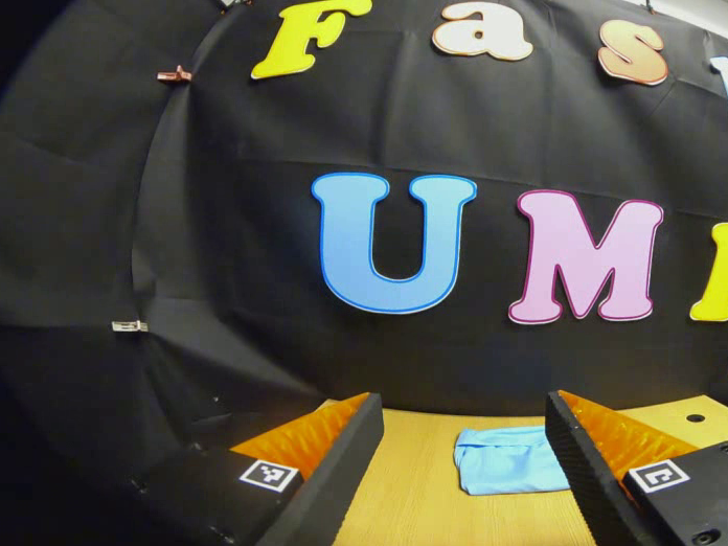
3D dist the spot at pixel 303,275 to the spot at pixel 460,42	70.0cm
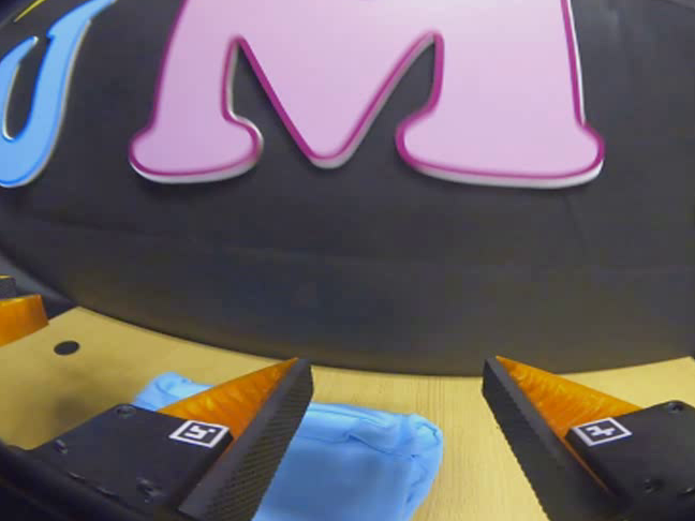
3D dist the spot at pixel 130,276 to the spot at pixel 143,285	2.6cm
